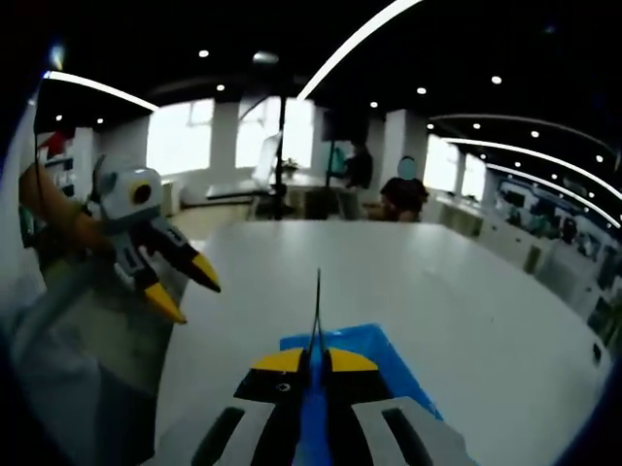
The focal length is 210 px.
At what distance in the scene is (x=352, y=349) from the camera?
242 millimetres

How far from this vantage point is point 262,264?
1.552 feet

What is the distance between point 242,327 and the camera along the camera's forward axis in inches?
11.23

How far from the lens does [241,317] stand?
1.002 feet

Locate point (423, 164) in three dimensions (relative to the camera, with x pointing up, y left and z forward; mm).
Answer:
(1685, -2186, 3467)

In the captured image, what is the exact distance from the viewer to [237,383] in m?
0.196

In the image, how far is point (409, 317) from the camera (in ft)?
1.089

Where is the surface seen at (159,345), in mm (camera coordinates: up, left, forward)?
(-143, 228, 217)

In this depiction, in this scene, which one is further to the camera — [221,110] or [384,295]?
[221,110]

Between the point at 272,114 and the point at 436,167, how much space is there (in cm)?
398.6

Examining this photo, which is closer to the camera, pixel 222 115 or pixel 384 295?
pixel 384 295

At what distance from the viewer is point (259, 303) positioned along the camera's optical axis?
34.5 centimetres

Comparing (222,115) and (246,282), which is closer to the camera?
(246,282)

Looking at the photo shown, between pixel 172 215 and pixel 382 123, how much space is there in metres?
4.747

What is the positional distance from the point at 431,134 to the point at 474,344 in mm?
5189

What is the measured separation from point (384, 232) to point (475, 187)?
6.167 meters

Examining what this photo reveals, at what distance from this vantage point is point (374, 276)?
465 mm

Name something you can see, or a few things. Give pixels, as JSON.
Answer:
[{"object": "thin blade", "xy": [317, 308]}]
